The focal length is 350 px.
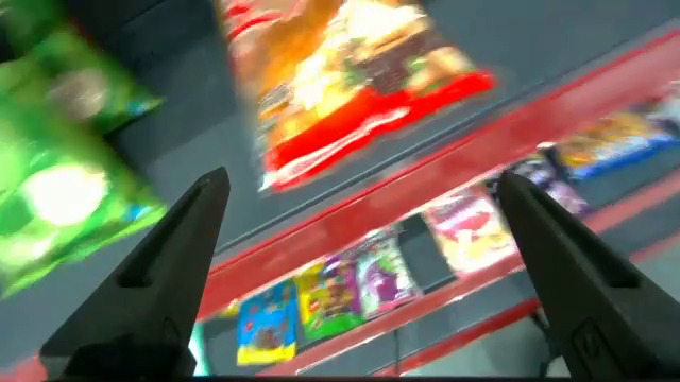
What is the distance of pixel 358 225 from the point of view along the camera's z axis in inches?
10.36

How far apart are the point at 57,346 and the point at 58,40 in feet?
1.28

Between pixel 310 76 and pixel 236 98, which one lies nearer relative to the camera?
pixel 310 76

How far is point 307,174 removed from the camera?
27.0cm

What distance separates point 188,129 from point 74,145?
9.5 centimetres

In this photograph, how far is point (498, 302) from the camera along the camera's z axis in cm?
90.8

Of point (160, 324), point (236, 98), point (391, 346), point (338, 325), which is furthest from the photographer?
point (391, 346)

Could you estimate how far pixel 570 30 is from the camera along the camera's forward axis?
0.26 meters

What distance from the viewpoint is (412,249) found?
0.64m

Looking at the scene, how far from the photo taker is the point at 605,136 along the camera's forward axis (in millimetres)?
590

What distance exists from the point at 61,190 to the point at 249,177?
15.0 centimetres

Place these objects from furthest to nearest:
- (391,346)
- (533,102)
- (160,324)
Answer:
(391,346) → (533,102) → (160,324)

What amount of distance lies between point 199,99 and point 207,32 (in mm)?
99

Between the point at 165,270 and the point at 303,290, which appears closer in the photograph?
the point at 165,270

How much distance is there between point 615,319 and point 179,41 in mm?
469

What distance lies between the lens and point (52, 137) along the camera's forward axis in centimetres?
27.9

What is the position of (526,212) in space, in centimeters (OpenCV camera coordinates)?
(5.9, 0.4, 11.0)

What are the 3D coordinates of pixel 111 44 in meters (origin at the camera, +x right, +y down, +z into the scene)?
(-0.255, -0.175, 0.391)

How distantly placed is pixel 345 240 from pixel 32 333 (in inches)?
10.99

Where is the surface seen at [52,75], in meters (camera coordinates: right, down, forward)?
(-0.274, -0.119, 0.336)

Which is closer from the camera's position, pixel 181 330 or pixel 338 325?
pixel 181 330

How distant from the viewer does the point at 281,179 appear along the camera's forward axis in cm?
27.4

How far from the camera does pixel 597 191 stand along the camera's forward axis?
0.58m
